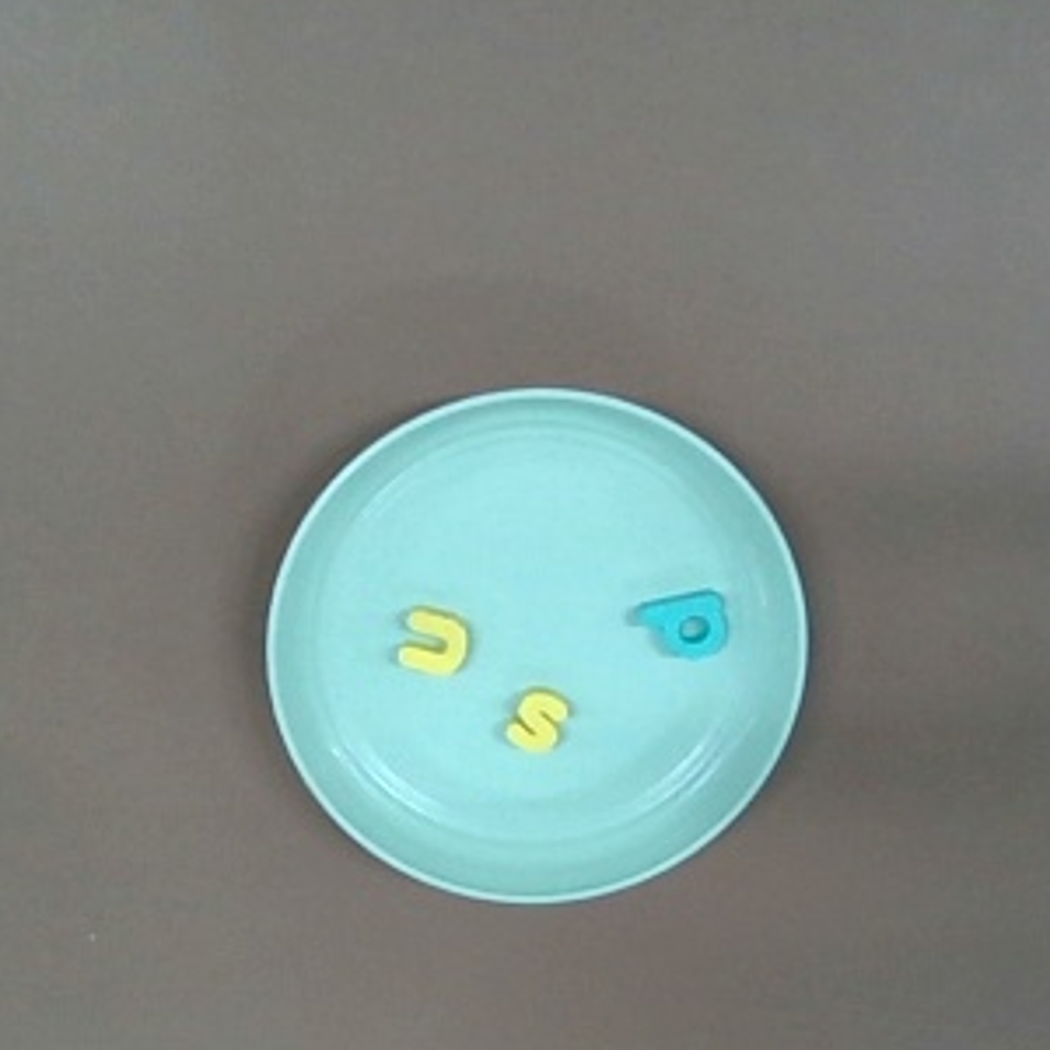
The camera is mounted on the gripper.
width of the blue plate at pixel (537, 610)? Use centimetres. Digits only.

19.8

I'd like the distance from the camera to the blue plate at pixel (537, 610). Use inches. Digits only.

20.0

